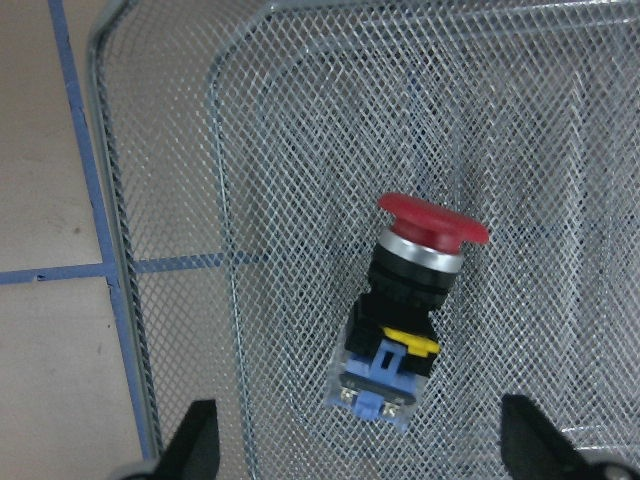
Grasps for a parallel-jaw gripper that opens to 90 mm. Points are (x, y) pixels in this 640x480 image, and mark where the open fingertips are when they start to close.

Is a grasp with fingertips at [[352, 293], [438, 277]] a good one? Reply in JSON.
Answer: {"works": false, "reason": "too_narrow"}

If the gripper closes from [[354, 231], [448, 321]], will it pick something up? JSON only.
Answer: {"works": true}

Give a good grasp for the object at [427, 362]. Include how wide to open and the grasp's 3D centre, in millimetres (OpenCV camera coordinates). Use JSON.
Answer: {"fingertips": [[328, 286], [452, 322]], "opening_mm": 59, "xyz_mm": [31, 29, 211]}

